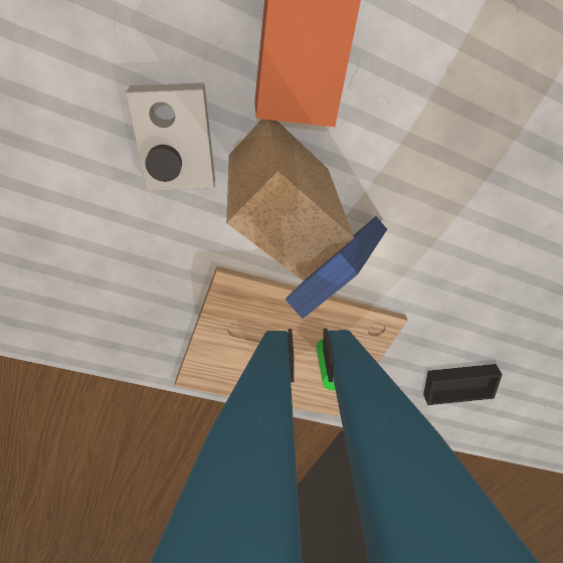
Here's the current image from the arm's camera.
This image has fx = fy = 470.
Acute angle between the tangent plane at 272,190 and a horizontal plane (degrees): 0
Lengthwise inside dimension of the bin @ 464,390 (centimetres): 7
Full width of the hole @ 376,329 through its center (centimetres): 2
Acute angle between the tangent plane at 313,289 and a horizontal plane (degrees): 31
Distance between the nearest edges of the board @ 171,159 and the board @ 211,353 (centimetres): 9
